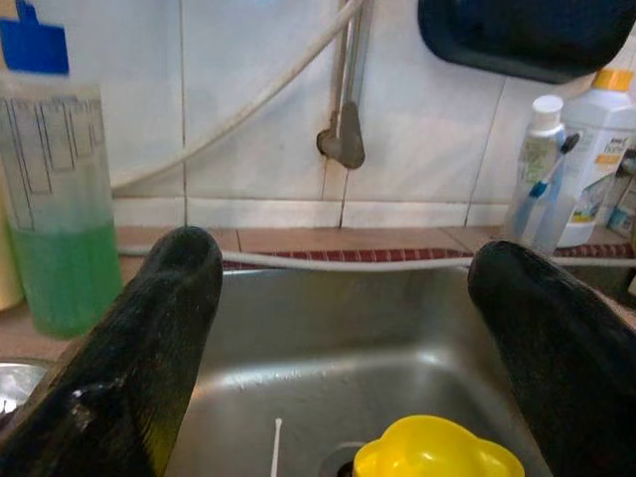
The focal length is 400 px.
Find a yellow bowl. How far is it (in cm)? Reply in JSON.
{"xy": [437, 459], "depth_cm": 36.1}
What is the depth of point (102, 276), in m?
0.283
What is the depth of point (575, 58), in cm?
47.1
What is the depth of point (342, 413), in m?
0.445
